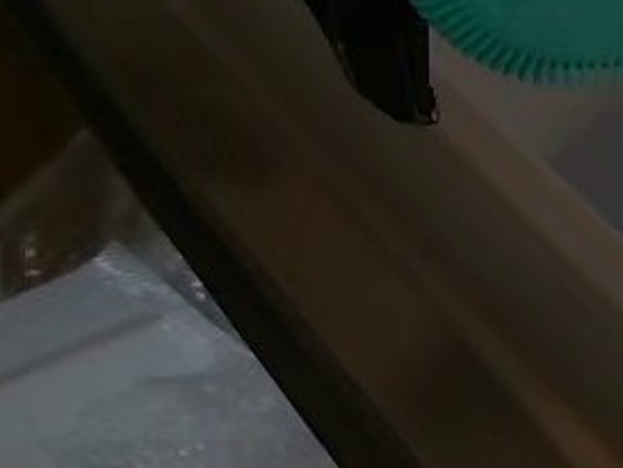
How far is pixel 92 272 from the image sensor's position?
0.38 meters

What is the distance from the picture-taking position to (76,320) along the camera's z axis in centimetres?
39.3

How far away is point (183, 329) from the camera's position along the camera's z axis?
16.12 inches

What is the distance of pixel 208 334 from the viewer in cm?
41.4

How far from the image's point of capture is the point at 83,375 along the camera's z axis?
0.41m

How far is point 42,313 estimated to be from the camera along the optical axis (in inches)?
15.24

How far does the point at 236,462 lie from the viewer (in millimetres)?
448

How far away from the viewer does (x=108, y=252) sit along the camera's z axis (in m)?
0.39
